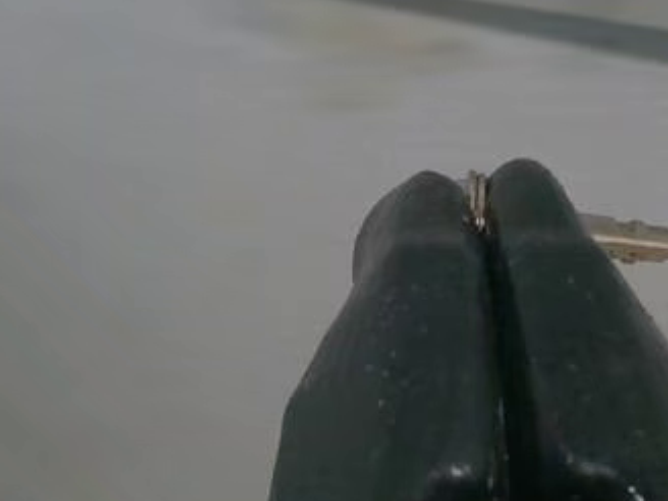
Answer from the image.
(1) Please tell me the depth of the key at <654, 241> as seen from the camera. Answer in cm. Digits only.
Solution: 11.3
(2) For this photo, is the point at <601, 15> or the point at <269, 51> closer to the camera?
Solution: point at <601, 15>
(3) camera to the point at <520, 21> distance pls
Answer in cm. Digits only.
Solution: 32.0
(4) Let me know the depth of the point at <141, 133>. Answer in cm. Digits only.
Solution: 48.2
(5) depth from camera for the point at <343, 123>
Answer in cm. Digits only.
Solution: 39.6
